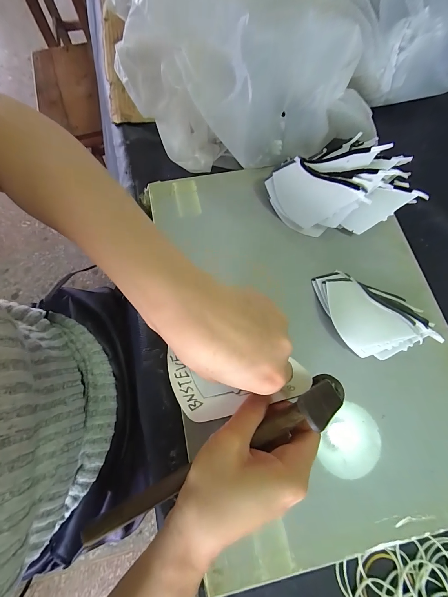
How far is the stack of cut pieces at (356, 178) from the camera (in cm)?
28.6
